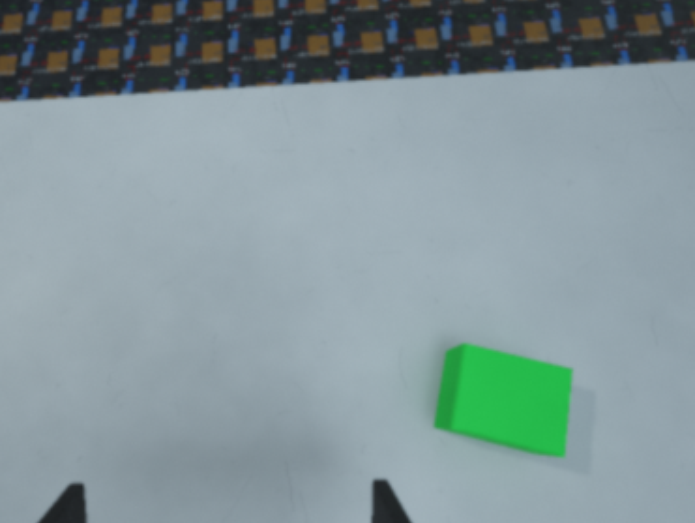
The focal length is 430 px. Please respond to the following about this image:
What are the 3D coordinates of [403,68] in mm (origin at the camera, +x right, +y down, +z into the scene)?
(137, -571, 1439)

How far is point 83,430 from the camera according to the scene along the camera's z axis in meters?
0.180

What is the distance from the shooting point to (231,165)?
0.246 metres

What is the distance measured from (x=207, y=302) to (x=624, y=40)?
5.716ft

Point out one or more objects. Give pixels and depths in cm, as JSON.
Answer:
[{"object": "block", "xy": [504, 400], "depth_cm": 19.6}]

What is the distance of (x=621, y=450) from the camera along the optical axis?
0.220 m

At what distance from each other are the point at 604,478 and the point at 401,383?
3.88 inches

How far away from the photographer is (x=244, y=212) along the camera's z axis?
0.236 m

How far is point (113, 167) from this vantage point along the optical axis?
234mm

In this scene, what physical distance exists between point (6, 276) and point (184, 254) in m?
0.099

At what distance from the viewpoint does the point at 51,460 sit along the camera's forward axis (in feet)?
0.567

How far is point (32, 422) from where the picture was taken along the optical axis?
0.177 metres

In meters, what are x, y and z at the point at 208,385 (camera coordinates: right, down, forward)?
(-0.071, 0.062, 0.199)

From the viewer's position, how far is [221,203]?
0.236 m
